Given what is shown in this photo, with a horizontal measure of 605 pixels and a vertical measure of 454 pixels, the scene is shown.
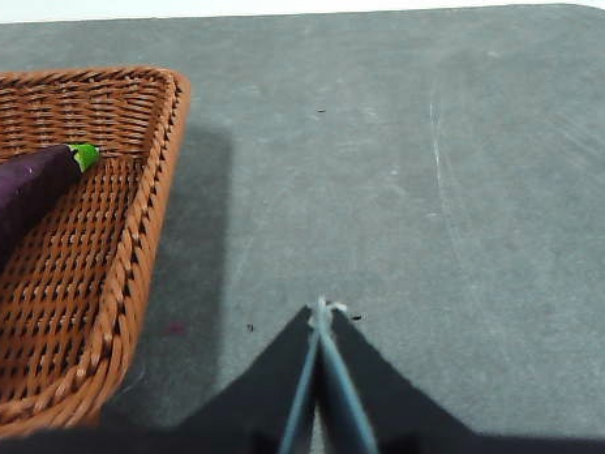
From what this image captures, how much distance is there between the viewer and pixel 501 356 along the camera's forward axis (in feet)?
0.904

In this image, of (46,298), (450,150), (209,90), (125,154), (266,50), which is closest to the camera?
(46,298)

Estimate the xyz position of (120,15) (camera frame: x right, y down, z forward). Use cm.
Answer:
(-21.8, -25.5, 70.8)

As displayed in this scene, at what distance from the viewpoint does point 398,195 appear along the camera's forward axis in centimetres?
38.9

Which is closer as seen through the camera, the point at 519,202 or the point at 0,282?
the point at 0,282

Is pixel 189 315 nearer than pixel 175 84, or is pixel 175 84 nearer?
pixel 189 315

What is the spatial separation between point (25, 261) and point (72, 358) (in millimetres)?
80

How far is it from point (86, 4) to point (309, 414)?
2.319 ft

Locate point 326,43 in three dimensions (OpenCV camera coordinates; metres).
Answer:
(0.026, -0.201, 0.636)

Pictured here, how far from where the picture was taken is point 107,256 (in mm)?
326

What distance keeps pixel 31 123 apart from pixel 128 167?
7.0cm

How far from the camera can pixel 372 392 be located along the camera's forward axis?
9.0cm

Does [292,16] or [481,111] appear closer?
[481,111]

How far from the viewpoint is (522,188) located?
15.41 inches

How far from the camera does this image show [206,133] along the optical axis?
47.0cm

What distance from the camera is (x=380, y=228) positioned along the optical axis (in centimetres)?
36.0

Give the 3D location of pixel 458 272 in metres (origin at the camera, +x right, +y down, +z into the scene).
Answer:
(0.087, 0.025, 0.325)

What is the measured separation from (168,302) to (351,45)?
415 millimetres

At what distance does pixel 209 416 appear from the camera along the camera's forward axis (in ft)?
0.273

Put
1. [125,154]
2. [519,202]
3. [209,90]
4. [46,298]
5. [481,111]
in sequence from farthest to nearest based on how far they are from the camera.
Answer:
[209,90] > [481,111] > [125,154] > [519,202] > [46,298]

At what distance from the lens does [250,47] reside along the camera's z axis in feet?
2.065

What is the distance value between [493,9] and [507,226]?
0.472 meters

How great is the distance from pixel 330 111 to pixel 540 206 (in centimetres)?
19.8
